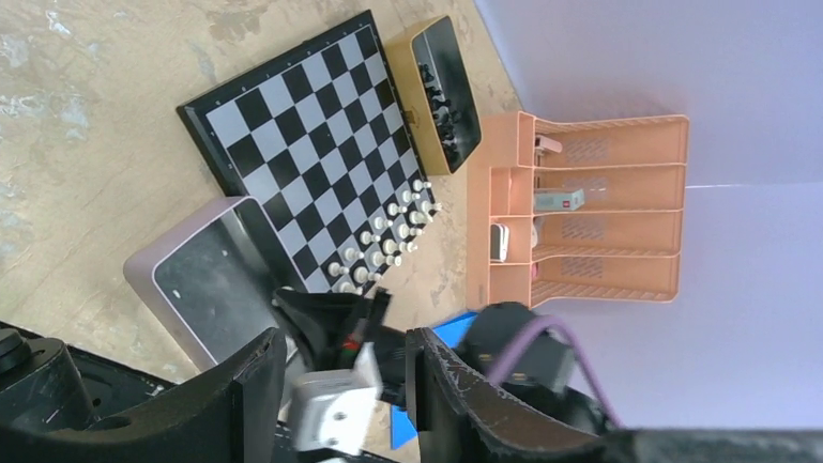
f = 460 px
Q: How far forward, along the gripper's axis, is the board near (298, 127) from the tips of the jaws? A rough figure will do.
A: About 33 cm.
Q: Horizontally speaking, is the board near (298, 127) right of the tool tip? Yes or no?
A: No.
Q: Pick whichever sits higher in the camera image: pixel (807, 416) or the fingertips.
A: The fingertips.
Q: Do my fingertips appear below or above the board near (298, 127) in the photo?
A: Below.
